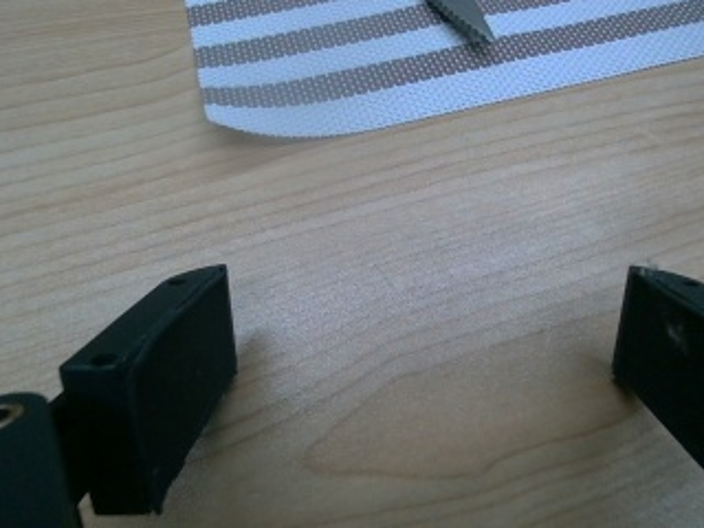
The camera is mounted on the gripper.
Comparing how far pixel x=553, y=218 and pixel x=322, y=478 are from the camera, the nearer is pixel x=322, y=478.
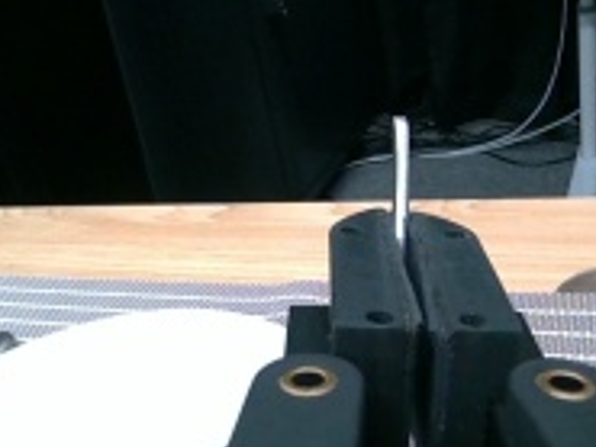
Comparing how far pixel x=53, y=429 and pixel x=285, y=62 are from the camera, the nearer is pixel x=53, y=429.
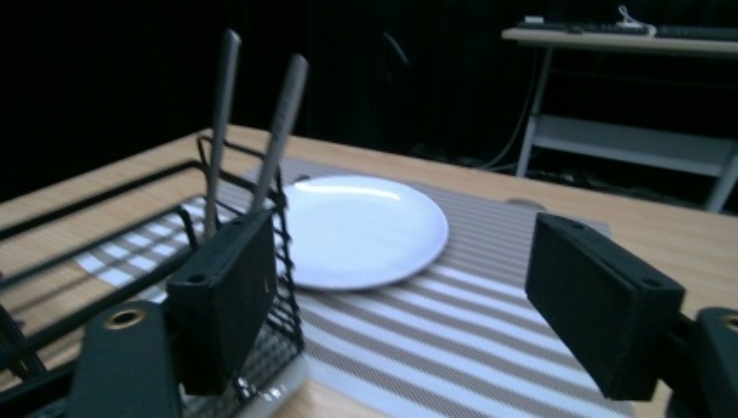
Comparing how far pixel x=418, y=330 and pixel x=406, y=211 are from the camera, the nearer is pixel x=418, y=330.
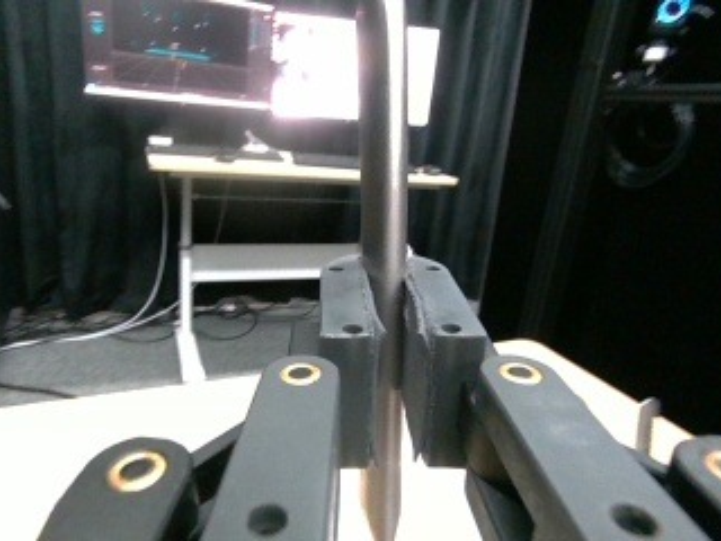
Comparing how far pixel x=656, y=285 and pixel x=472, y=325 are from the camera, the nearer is pixel x=472, y=325.
